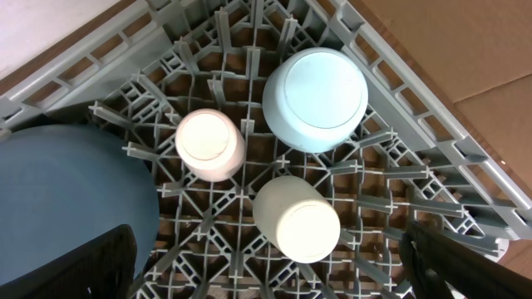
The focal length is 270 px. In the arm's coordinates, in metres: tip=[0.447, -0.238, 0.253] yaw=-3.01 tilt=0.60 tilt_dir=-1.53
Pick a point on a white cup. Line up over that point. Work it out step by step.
White cup: at (294, 215)
Where the gripper would land: (251, 210)
Error right in the image ≈ 0.034 m
Error up in the image ≈ 0.000 m
Image right, in the arm's axes = (cos(yaw), sin(yaw)) = (cos(-3.01), sin(-3.01)) = (-0.991, -0.131)
Image up, in the arm's axes = (-sin(yaw), cos(yaw)) = (0.131, -0.991)
Move = error right · image right + error up · image up = 0.034 · (-0.991, -0.131) + 0.000 · (0.131, -0.991) = (-0.034, -0.004) m
Target = tip + move = (0.447, -0.238) + (-0.034, -0.004) = (0.413, -0.242) m
Length of the move = √((-0.034)² + (-0.004)²) = 0.034 m
Lined up already (within 0.02 m)? 0.034 ≥ 0.02, so no
